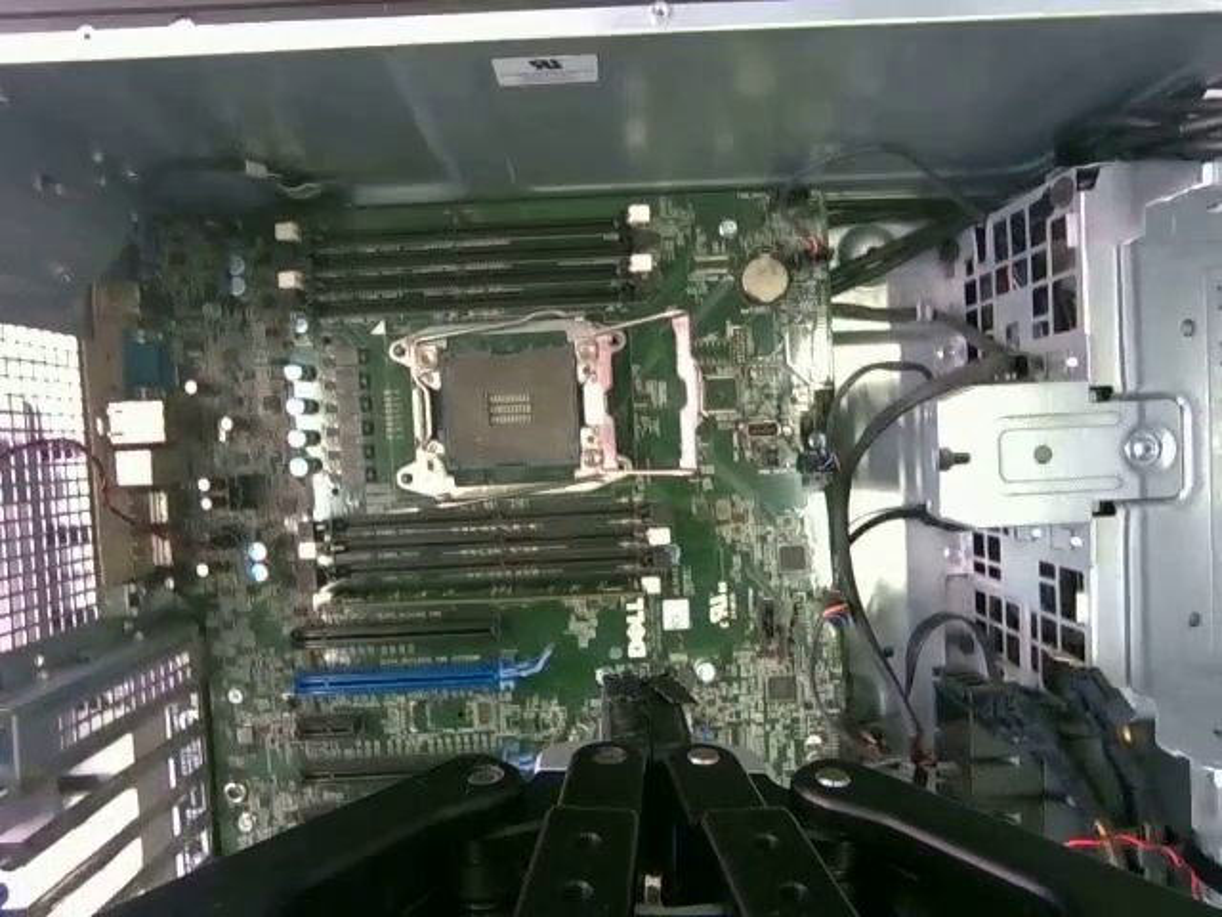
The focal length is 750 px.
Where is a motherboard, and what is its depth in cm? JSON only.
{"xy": [506, 459], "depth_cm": 32.9}
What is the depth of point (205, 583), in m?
0.330
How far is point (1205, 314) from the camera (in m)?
0.253
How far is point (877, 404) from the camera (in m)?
0.346
